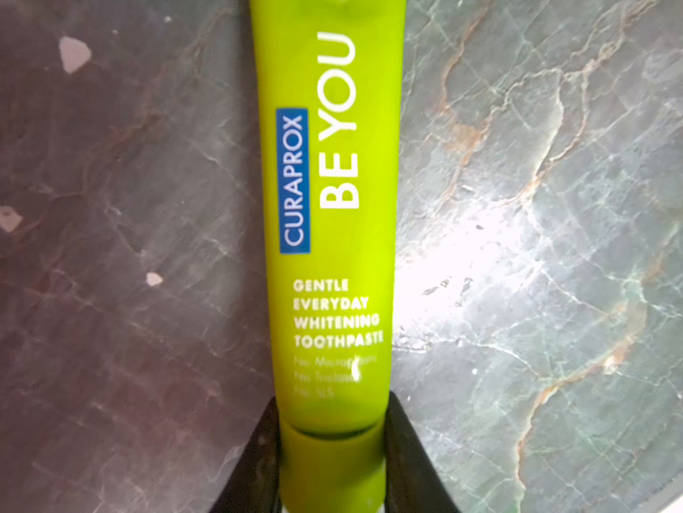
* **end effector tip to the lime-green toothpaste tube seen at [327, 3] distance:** 10.3 cm.
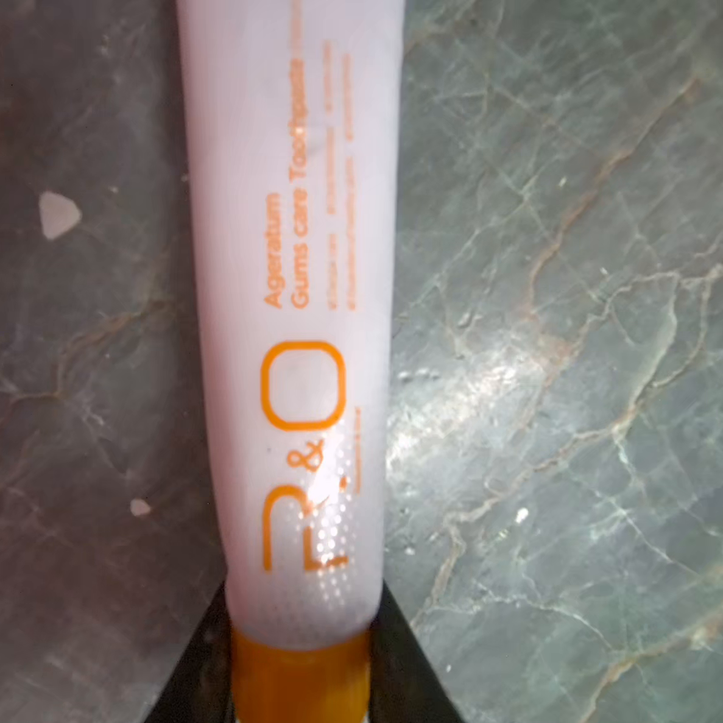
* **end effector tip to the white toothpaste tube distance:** 10.0 cm.
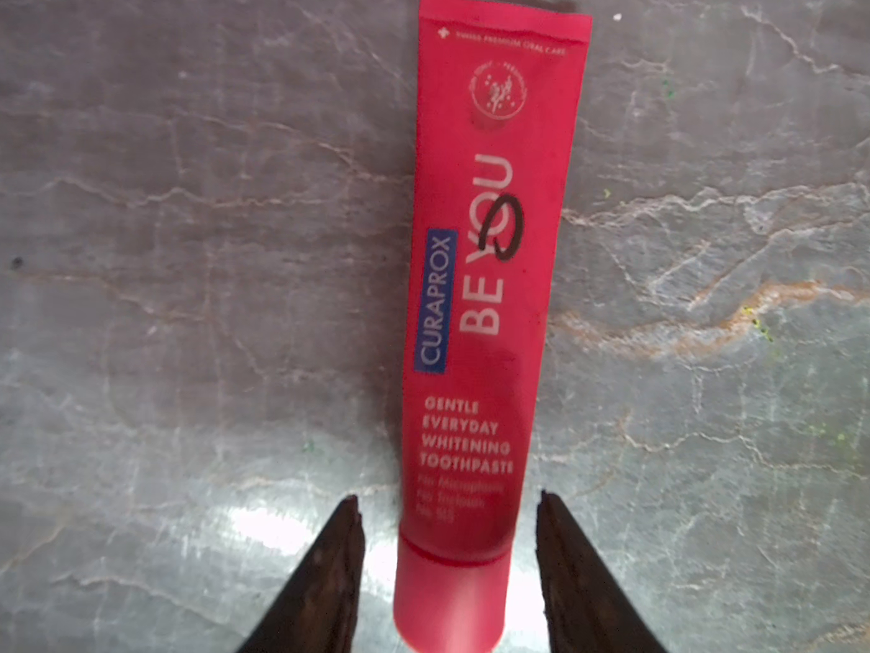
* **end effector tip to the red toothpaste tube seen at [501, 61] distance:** 10.4 cm.
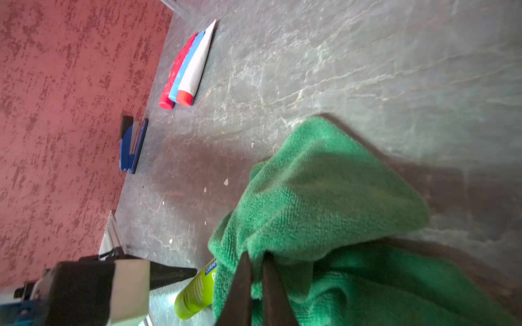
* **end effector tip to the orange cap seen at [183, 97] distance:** 32.1 cm.
